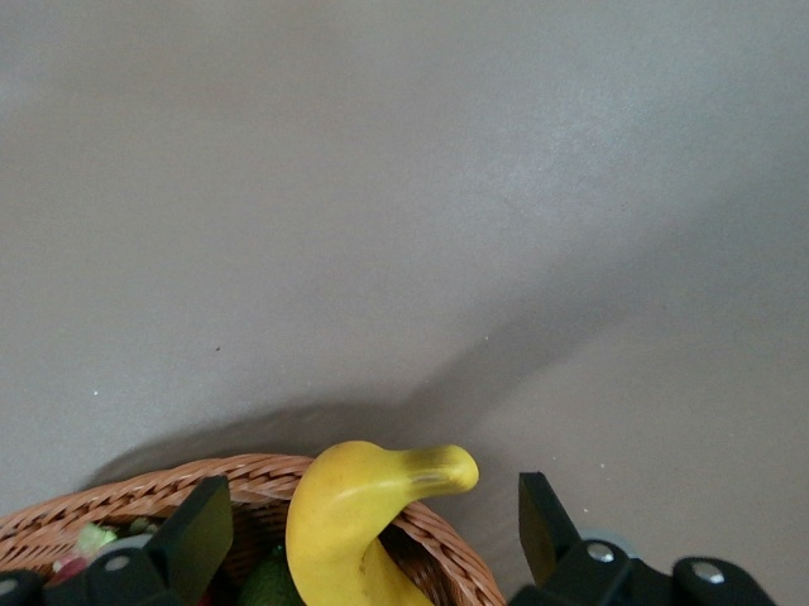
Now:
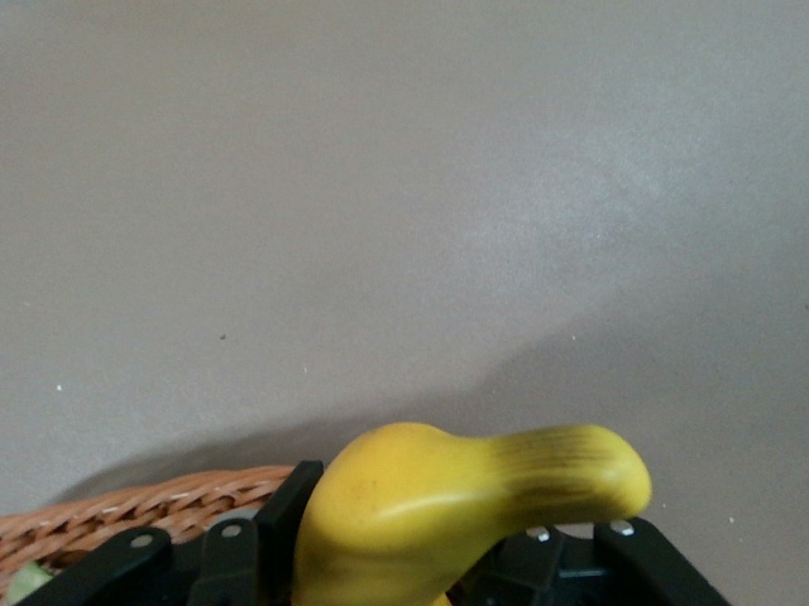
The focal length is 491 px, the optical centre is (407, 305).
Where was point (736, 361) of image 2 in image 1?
[607, 346]
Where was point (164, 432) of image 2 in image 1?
[170, 421]
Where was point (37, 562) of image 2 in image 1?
[93, 523]
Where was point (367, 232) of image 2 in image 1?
[314, 257]
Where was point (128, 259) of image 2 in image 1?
[124, 287]
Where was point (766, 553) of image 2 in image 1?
[624, 484]
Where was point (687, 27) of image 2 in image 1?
[572, 66]
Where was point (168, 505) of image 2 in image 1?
[177, 483]
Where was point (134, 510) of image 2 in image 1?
[154, 488]
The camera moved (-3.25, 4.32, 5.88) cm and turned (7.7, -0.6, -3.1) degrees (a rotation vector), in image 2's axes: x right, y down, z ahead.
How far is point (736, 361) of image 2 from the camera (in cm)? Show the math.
Match in image 1: (607, 346)
Lens distortion: small
With the camera's turn undone = (607, 346) rotated by (-7.7, 0.6, 3.1) degrees = (613, 425)
Disparity in x = 613 - 736 = -123 px
Pixels from centre = 613 - 407 = 206 px
Depth = (focal length * move right - pixels from centre * move ahead) / disparity = (491 * (-3.25) - 206 * 5.88) / (-123) = (-1595.75 - 1211.28) / (-123) = -2807.03 / (-123) = 22.8 cm
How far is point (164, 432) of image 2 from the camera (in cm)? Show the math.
Match in image 1: (170, 421)
Lens distortion: small
With the camera's turn undone = (170, 421) rotated by (-7.7, 0.6, 3.1) degrees = (159, 479)
Disparity in y = 479 - 432 = 47 px
Pixels from centre = 479 - 305 = 174 px
Depth = (focal length * move down - pixels from centre * move ahead) / disparity = (491 * 4.32 - 174 * 5.88) / 47 = (2121.12 - 1023.12) / 47 = 1098 / 47 = 23.4 cm
